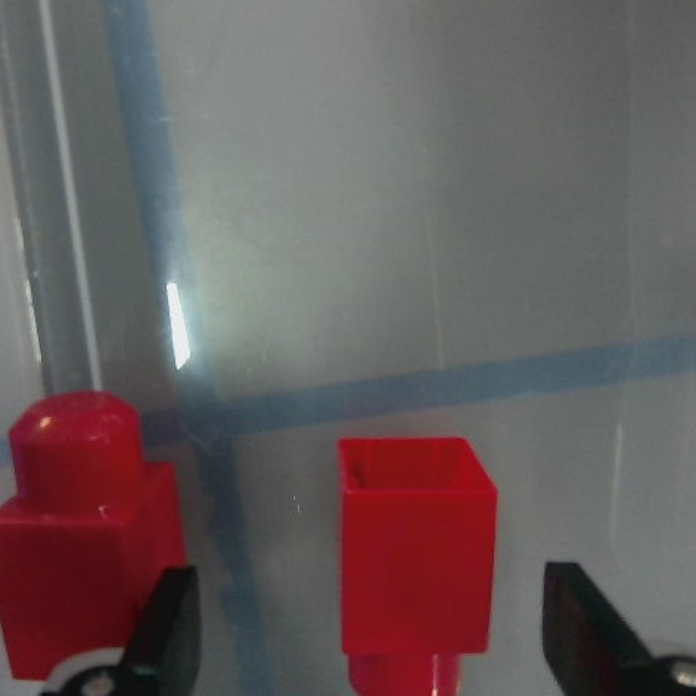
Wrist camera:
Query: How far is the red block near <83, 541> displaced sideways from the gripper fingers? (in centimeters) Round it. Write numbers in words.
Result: Left six centimetres.
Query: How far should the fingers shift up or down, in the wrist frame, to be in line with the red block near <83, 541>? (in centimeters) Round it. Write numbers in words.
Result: Up two centimetres.
